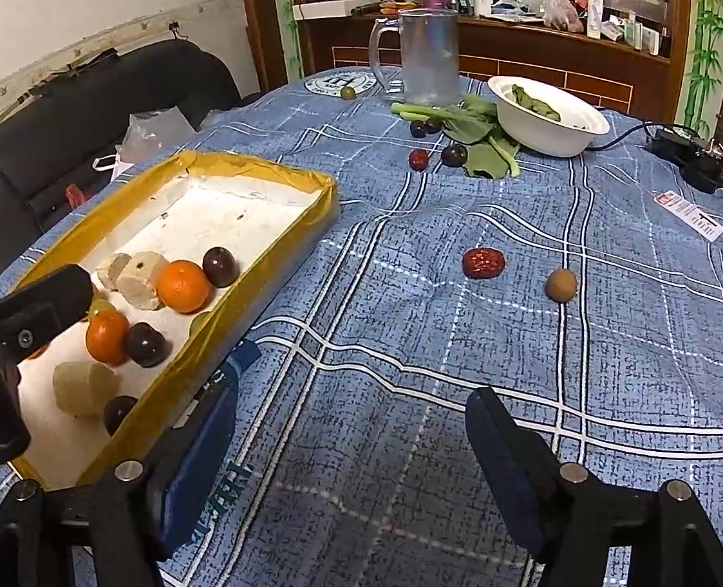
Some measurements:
Measured from the camera, the surface at (x=34, y=450) is 17cm away.
The surface at (x=194, y=443) has a depth from the camera of 8cm.
The surface at (x=26, y=407) has a depth from the camera of 20cm.
Measured in 3D, the distance from the surface at (x=34, y=450) to the surface at (x=194, y=443) is 21cm.
The surface at (x=184, y=168) and the surface at (x=383, y=359) sit about 29cm from each other.
The surface at (x=298, y=222) is at a depth of 26cm.
